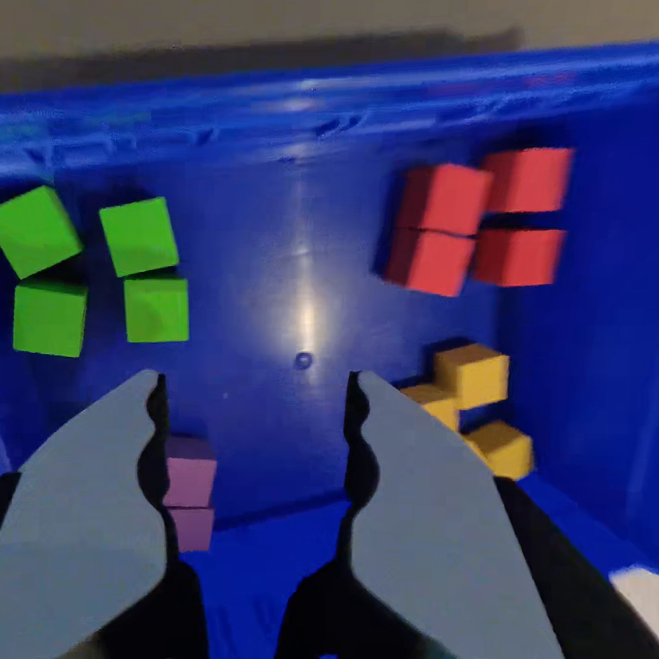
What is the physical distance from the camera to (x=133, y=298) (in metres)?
0.200

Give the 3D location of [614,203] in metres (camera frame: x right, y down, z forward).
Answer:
(0.119, -0.050, 0.253)

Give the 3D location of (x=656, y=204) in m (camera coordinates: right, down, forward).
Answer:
(0.128, -0.046, 0.237)

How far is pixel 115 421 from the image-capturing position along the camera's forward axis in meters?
0.099

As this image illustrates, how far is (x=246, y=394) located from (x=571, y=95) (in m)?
0.173

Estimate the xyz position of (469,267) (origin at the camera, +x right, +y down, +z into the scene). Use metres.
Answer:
(0.069, -0.029, 0.286)

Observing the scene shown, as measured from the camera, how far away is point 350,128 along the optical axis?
0.189m

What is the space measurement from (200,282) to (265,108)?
0.106 m

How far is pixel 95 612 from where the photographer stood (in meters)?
0.059

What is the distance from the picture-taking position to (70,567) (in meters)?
0.065

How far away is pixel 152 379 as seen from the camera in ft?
0.380

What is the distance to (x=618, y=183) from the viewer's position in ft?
0.821

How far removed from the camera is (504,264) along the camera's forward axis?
0.870 feet

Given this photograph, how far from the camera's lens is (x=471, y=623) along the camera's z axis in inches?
2.57
